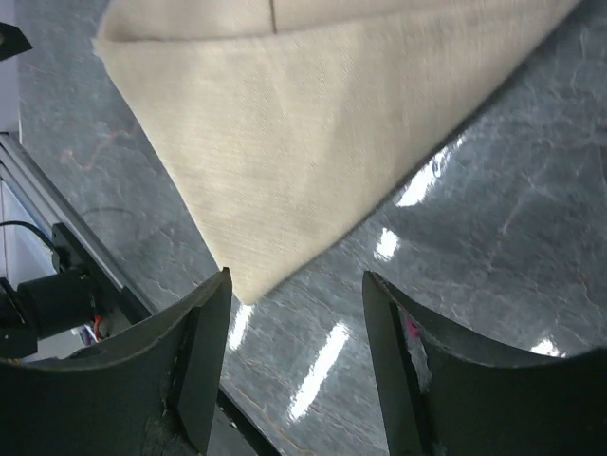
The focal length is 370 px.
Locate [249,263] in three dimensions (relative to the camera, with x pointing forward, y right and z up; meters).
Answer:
(0.224, -0.031, -0.021)

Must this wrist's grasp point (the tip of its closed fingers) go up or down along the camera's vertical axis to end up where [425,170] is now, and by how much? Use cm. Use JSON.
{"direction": "up", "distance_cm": 4.7}

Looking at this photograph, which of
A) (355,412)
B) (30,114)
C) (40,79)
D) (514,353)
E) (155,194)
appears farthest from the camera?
(30,114)

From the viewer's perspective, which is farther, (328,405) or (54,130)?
(54,130)

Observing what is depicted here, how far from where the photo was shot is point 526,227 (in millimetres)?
145

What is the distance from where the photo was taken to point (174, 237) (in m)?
0.302

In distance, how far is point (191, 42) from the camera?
22.4 cm

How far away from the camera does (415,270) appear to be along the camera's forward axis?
0.583 ft

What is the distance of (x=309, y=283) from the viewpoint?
221 mm

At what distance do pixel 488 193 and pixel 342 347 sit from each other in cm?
11.7

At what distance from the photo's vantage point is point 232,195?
224 mm

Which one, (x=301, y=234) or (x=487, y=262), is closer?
(x=487, y=262)

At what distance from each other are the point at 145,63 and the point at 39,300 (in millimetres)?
264

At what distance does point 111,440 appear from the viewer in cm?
6.0

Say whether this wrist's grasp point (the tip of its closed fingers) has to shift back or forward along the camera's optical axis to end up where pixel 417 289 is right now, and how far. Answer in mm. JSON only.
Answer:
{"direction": "forward", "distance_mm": 30}

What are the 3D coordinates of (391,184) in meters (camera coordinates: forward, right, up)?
(0.167, 0.040, 0.020)

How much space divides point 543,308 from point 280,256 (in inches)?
5.03

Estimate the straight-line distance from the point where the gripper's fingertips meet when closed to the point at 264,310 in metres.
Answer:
0.111

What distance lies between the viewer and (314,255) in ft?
0.667

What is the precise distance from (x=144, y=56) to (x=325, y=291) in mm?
192

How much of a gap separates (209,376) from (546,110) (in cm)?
14.8

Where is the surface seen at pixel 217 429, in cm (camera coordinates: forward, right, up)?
(32.0, -7.3, -17.5)

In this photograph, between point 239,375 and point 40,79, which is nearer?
point 239,375

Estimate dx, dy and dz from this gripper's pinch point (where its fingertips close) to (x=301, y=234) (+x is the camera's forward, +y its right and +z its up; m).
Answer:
(0.053, 0.002, 0.018)

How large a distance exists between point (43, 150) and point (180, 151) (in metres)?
0.314

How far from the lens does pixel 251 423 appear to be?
28.8cm

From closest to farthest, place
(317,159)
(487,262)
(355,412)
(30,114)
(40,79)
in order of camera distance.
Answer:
(487,262)
(317,159)
(355,412)
(40,79)
(30,114)
